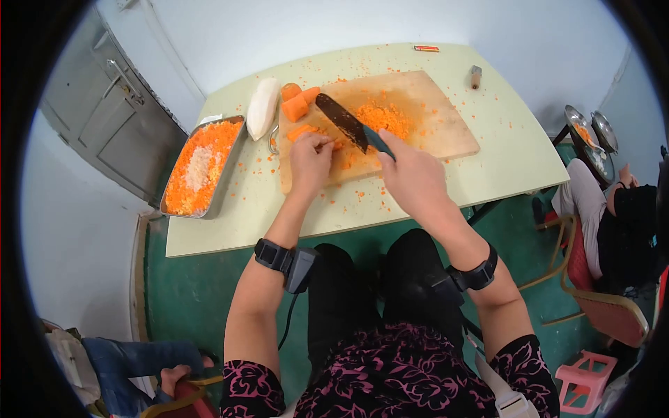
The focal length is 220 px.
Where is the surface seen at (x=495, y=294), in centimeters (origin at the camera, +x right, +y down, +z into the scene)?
(20.3, 11.5, 22.8)

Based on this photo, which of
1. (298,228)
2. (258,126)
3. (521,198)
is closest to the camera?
(298,228)

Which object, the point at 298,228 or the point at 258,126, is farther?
the point at 258,126

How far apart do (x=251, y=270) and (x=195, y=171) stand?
24.7 centimetres

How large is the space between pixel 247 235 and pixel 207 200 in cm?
10.7

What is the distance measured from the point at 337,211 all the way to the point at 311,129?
17.3 cm

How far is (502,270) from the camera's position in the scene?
0.23m

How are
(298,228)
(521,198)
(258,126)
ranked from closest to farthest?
(298,228)
(258,126)
(521,198)

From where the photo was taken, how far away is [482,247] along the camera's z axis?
234 millimetres

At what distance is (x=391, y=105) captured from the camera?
0.40 m

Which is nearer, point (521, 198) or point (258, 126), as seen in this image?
point (258, 126)

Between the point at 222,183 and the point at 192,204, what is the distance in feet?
0.26

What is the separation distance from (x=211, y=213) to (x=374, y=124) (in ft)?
1.14

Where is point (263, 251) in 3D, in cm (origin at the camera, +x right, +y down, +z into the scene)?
(-12.0, 5.7, 28.2)

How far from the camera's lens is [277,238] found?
28.9 centimetres

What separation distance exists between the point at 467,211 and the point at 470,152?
2.796 ft

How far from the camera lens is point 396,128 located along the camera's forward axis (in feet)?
1.22

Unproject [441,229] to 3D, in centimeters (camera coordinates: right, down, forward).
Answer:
(10.5, 2.1, 22.8)

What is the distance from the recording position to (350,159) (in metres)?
0.36

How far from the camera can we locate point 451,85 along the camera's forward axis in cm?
43.9

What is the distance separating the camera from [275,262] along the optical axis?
0.28 metres

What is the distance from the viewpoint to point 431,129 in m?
0.37
